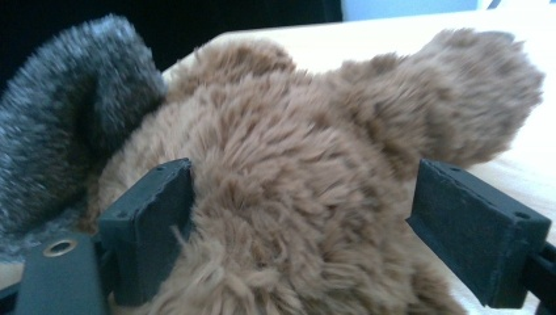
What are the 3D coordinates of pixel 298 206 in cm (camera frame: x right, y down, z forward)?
(0.6, 1.4, 7.9)

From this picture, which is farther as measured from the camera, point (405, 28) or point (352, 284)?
point (405, 28)

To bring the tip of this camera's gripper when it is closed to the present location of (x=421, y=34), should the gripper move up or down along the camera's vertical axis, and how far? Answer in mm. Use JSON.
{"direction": "up", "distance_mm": 167}

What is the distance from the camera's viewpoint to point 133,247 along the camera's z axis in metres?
0.061

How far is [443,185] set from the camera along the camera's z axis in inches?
3.06

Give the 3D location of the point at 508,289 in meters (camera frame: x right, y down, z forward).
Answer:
(0.051, 0.029, 0.063)

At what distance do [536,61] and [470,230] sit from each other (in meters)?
0.291

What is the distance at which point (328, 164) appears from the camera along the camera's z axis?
0.276 ft

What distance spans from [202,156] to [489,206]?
76 mm

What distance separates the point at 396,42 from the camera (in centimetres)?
37.8

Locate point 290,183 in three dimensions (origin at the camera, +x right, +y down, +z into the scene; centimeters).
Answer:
(0.4, 0.7, 8.1)

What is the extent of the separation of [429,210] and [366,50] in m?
0.354

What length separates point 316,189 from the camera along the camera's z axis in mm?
81

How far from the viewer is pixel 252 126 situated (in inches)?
3.49

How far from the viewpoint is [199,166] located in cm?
8.7

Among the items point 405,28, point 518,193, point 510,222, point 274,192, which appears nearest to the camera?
point 510,222

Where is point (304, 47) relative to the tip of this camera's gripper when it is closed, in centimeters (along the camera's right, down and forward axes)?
(3.6, -18.7, 35.7)

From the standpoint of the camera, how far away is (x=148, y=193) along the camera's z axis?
0.223 feet

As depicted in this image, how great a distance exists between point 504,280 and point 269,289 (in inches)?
2.09

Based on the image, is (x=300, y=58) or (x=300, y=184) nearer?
(x=300, y=184)

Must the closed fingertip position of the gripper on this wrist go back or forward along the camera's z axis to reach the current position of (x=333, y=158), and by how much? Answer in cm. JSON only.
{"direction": "back", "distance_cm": 2.7}

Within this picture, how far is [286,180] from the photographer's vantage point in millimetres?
81

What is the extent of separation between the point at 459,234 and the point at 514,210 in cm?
1.5

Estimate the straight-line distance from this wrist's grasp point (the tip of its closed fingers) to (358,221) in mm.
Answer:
36

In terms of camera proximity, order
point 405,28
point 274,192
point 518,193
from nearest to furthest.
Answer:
1. point 274,192
2. point 518,193
3. point 405,28

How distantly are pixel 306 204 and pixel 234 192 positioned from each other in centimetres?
2.1

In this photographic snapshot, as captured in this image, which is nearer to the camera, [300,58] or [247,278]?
[247,278]
